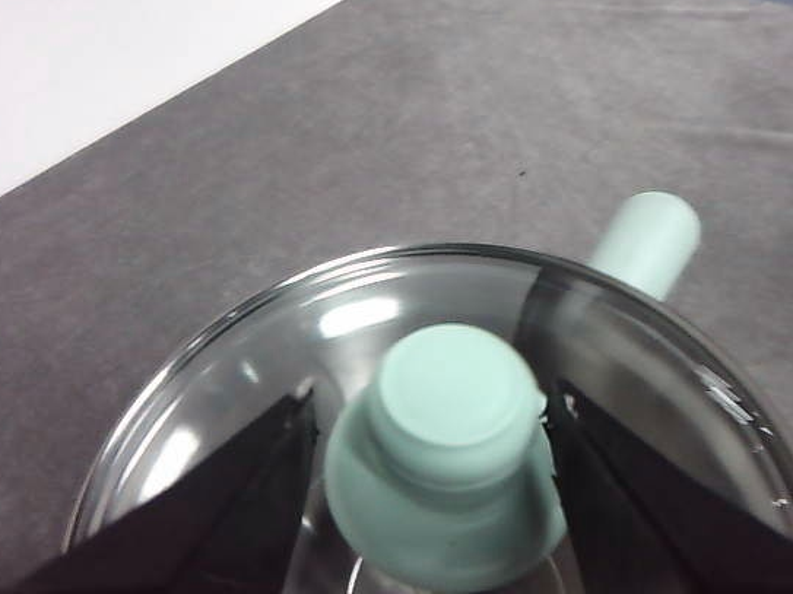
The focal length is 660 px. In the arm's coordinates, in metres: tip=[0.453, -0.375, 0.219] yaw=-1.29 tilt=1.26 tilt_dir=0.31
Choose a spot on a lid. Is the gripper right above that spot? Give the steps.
Lid: at (320, 330)
Where the gripper would land: (438, 404)
Gap right in the picture ≈ -0.037 m
Gap up in the picture ≈ 0.060 m
Picture right, in the arm's axes = (cos(yaw), sin(yaw)) = (cos(-1.29), sin(-1.29)) = (0.277, -0.961)
Picture up, in the arm's axes = (-sin(yaw), cos(yaw)) = (0.961, 0.277)
Move = gap right × picture right + gap up × picture up = -0.037 × (0.277, -0.961) + 0.060 × (0.961, 0.277) = (0.047, 0.052) m
Target = tip + move = (0.453, -0.375) + (0.047, 0.052) = (0.500, -0.323) m
Length of the move = √(0.047² + 0.052²) = 0.070 m
Lined up (within 0.02 m)? 0.070 ≥ 0.02, so no
